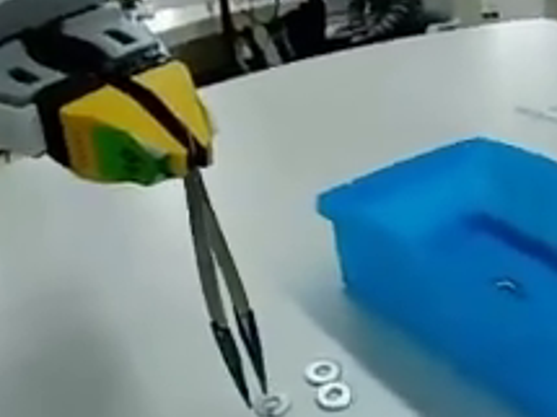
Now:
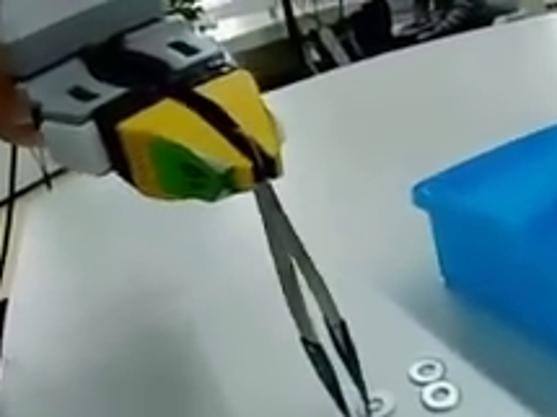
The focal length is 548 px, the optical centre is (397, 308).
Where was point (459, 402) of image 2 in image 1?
[351, 402]
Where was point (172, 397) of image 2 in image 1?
[86, 390]
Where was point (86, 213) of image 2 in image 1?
[10, 204]
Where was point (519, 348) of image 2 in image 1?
[412, 353]
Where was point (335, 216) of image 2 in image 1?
[249, 219]
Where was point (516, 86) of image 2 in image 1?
[437, 98]
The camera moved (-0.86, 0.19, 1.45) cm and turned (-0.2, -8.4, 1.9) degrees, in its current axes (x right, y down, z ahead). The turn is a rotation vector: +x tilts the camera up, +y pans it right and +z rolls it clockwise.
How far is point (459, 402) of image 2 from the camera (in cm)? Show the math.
Same point in image 1: (351, 402)
Lens distortion: small
Without the rotation = (351, 402) rotated by (0.2, 8.4, -1.9) degrees = (435, 400)
Disparity in x = 435 − 459 = -24 px
Pixels from centre = 435 − 397 = 38 px
Depth = (focal length × move right − pixels from centre × move ahead) ÷ disparity = (548 × (-0.86) − 38 × 1.45) ÷ (-24) = (-471.28 − 55.1) ÷ (-24) = -526.38 ÷ (-24) = 21.9 cm
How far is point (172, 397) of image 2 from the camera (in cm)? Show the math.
Same point in image 1: (86, 390)
Lens distortion: too large to triangulate
Depth by eye ≈ 24.5 cm
